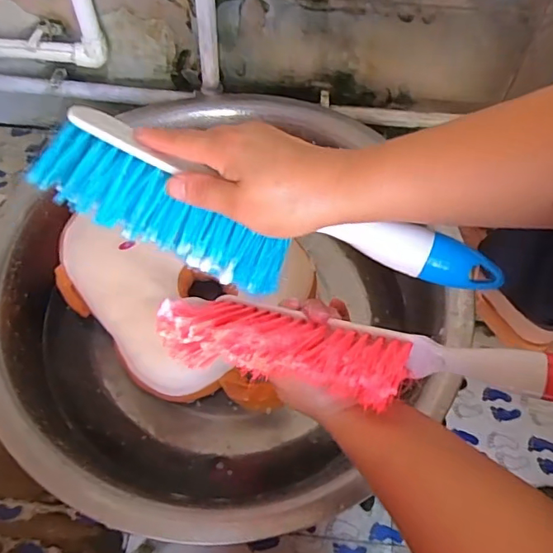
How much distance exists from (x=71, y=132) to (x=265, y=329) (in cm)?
18.8

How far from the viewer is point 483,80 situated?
0.751m

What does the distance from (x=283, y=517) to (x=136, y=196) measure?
31.6 cm

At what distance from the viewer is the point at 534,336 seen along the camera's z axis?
2.260 ft

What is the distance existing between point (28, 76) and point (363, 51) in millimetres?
528

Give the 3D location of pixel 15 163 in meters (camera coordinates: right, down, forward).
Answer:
(-0.460, -0.198, 0.889)

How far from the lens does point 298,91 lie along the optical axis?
790 mm

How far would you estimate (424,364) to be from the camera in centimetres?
36.1

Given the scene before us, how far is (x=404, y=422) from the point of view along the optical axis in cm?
33.1

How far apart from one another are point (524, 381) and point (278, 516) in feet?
0.831

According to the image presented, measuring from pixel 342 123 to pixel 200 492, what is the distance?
19.87 inches

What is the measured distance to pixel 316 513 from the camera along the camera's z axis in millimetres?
458

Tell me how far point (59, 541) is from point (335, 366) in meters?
0.456

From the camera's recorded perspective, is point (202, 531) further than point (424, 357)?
Yes

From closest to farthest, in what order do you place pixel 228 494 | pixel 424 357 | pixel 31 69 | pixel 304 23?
pixel 424 357 → pixel 228 494 → pixel 304 23 → pixel 31 69

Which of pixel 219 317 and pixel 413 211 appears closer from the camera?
pixel 413 211

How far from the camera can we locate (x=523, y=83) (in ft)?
2.454

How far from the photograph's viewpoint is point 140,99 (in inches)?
31.40

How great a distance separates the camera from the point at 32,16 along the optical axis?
29.61 inches

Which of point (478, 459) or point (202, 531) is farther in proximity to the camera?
point (202, 531)

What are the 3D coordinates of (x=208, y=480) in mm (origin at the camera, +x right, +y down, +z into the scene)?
(-76, 227, 562)

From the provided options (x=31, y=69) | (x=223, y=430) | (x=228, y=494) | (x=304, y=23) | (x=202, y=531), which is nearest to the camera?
(x=202, y=531)

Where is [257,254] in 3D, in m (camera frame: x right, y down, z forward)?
(-0.013, -0.015, 0.345)
